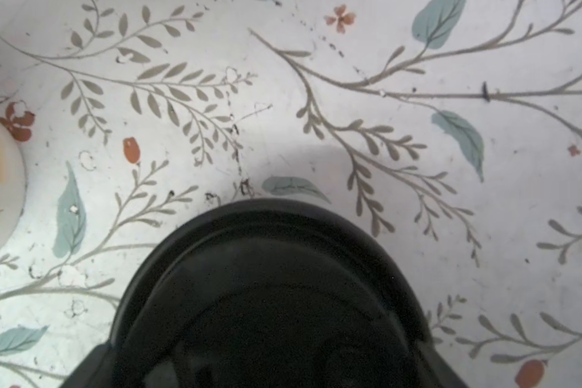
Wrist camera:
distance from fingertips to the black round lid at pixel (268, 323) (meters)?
0.011

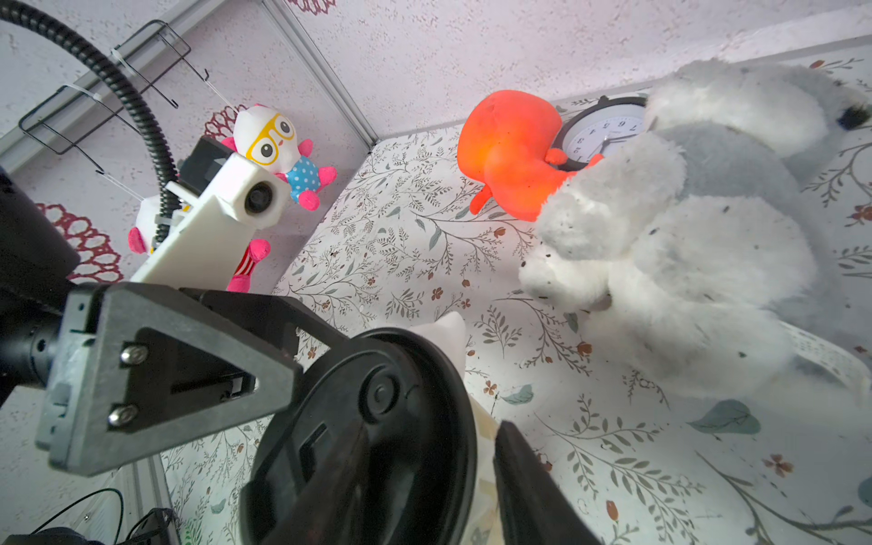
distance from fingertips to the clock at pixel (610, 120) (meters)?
0.381

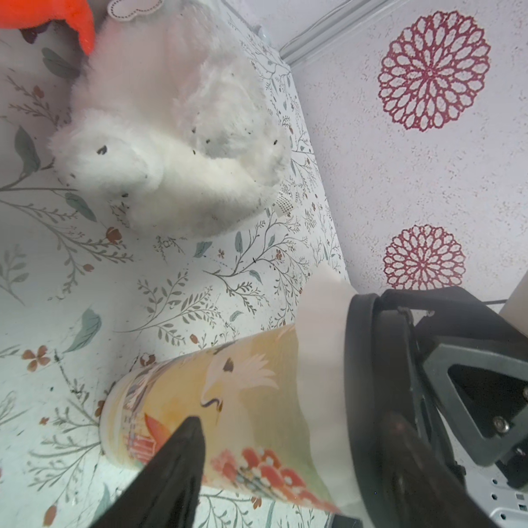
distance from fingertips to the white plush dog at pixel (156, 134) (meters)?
0.172

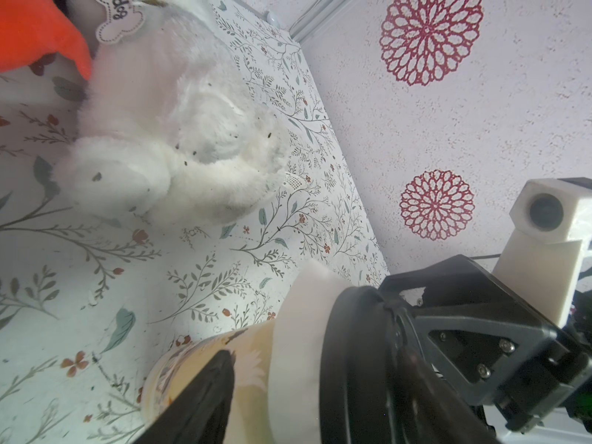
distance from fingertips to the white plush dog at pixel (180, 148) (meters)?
0.125

